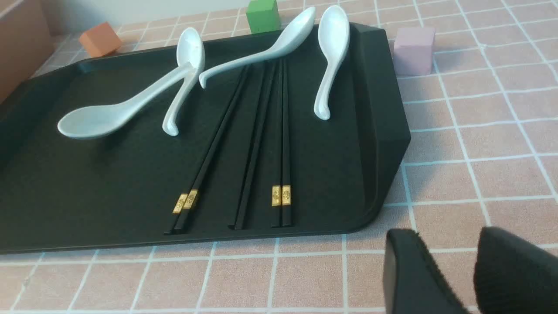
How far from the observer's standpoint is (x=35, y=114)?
46.7cm

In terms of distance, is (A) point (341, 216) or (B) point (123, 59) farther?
(B) point (123, 59)

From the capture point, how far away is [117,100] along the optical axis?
0.468 m

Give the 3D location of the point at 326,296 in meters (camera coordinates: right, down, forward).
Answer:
(0.030, 0.086, 0.252)

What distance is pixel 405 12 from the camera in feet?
1.614

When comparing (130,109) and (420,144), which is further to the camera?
(130,109)

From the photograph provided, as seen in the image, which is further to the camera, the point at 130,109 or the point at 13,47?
the point at 13,47

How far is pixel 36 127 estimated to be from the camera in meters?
0.461

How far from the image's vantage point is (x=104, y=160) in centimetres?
39.2

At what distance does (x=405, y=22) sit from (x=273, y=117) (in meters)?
0.217

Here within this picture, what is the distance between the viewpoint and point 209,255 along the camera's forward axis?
11.44 inches

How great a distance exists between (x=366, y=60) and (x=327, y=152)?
0.335ft

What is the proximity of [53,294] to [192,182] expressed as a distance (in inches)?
5.19

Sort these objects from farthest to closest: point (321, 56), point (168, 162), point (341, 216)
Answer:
point (321, 56) → point (168, 162) → point (341, 216)

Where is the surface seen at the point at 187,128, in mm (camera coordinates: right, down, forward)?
(-94, -33, 404)

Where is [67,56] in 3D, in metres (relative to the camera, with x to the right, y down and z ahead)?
(-0.317, -0.157, 0.595)

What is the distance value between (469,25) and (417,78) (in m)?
0.114

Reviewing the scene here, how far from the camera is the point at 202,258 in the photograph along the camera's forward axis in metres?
0.290

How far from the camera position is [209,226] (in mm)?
308

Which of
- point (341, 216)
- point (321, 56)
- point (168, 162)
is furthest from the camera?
point (321, 56)

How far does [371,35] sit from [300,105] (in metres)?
0.104

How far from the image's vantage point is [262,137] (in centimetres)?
37.2

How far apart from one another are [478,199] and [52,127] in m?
0.441
